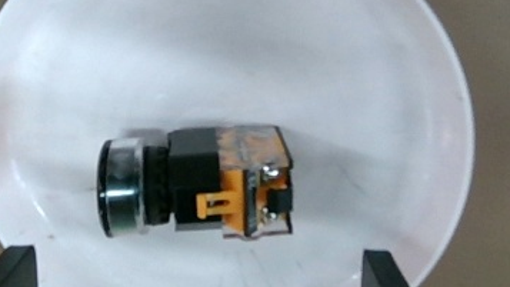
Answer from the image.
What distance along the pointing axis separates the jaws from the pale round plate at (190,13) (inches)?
Around 2.0 inches to go.
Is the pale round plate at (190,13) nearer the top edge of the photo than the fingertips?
Yes.
